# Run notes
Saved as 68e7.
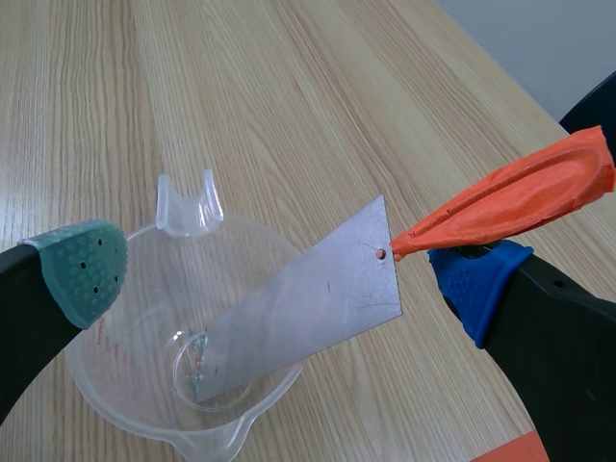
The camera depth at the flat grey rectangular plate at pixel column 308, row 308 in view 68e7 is 13 centimetres.
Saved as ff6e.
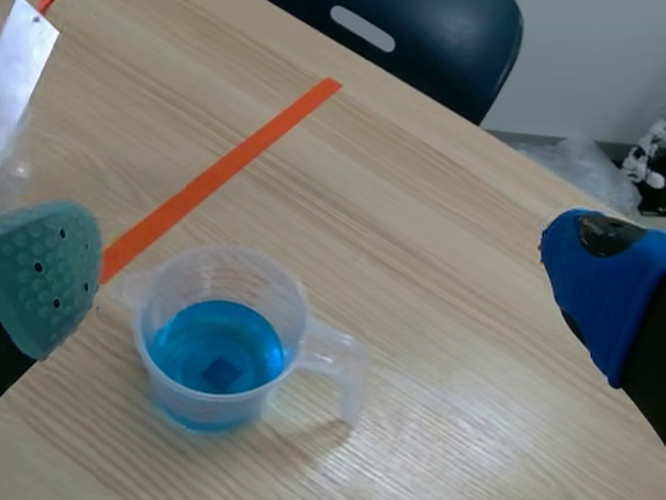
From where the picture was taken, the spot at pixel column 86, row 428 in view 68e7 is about 19 centimetres away.
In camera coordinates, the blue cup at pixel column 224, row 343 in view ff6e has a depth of 36 centimetres.
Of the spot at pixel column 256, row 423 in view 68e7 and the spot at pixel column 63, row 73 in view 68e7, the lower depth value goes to the spot at pixel column 256, row 423 in view 68e7.
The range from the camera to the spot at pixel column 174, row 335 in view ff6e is 35 centimetres.
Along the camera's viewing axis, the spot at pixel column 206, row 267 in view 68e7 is 25 centimetres out.
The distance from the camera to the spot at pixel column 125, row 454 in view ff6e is 33 centimetres.
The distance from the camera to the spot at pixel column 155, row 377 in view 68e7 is 21 centimetres.
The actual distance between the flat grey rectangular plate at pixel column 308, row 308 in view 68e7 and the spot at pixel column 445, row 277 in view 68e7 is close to 5 centimetres.
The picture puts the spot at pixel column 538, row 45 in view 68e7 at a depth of 75 centimetres.
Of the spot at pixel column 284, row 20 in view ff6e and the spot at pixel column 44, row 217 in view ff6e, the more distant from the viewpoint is the spot at pixel column 284, row 20 in view ff6e.
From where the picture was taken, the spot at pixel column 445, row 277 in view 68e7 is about 10 centimetres away.
